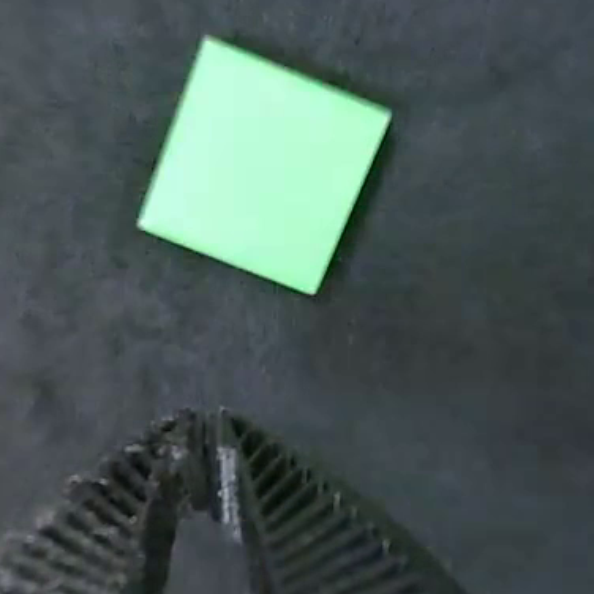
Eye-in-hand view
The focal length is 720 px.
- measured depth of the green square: 13.2 centimetres.
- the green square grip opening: 3.7 centimetres.
